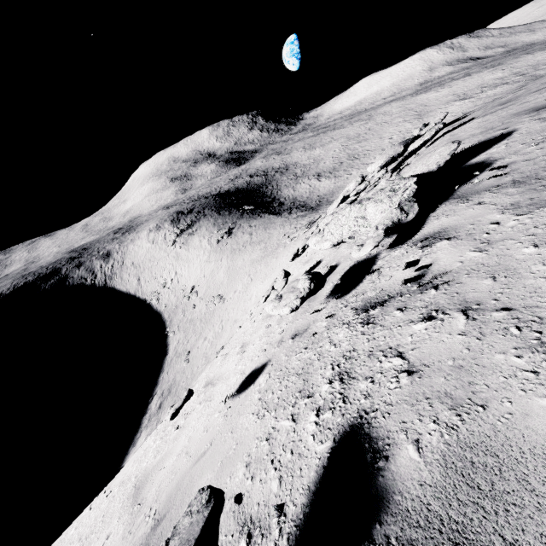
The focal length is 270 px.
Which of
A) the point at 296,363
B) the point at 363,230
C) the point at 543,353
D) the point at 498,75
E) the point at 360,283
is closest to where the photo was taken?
the point at 543,353

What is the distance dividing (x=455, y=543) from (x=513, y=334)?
44.8 inches

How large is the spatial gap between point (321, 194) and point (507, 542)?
62720mm

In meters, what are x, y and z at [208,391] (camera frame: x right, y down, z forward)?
(-1.31, 2.41, 5.56)

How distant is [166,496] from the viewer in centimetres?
310

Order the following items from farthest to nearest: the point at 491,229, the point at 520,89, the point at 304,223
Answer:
1. the point at 304,223
2. the point at 520,89
3. the point at 491,229

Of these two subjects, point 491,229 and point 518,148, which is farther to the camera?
point 518,148

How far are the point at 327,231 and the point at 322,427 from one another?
3.75 m

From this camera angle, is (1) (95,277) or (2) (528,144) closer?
(2) (528,144)

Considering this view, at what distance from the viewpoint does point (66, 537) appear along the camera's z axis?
464 cm

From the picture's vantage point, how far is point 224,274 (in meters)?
49.4

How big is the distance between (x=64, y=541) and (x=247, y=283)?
3581 centimetres

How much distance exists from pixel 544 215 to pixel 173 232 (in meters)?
67.6

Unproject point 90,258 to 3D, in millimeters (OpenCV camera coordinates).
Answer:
(-45869, -3545, 68750)

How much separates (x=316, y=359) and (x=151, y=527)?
2.38m

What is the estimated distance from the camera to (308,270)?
809 cm

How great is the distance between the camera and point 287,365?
3488 millimetres

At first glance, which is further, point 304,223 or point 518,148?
point 304,223

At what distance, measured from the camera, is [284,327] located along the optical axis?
5.09 meters

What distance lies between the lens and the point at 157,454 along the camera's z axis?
186 inches

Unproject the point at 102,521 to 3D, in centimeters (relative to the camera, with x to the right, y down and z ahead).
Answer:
(-250, 365, 401)

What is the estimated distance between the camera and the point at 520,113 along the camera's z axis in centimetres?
594

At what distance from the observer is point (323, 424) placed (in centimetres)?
205
